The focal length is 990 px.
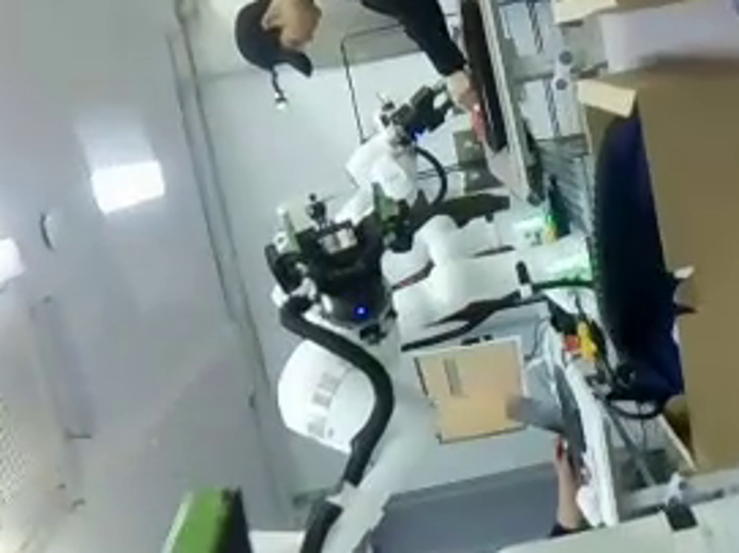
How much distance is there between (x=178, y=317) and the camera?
508.7cm

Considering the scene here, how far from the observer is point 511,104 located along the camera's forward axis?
217.0 cm

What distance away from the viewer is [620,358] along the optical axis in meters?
0.65

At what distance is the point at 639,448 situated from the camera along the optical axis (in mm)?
2472

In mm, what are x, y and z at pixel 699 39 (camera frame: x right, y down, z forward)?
(231, -167, 647)

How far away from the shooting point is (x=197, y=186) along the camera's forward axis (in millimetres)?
5885

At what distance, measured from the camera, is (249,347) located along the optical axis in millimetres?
6445

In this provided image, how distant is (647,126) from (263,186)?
585.6 cm

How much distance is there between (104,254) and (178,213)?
1.18 m

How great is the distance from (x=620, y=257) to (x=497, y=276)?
185.5 centimetres

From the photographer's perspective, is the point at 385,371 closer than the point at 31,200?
Yes

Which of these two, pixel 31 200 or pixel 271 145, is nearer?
pixel 31 200

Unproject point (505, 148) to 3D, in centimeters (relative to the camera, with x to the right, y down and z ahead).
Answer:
(31.8, -30.1, 226.4)

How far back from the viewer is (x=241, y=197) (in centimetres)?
629.5

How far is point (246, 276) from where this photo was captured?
639.8cm

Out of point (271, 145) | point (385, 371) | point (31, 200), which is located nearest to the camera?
point (385, 371)

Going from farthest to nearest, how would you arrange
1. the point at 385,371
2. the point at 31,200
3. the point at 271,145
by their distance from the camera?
1. the point at 271,145
2. the point at 31,200
3. the point at 385,371

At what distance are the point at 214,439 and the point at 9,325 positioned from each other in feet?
7.11

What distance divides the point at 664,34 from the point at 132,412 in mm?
3765

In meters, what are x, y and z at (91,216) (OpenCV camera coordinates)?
(-1.225, -0.255, 4.184)

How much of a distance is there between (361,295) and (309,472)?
5457 millimetres

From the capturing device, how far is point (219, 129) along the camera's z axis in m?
6.21
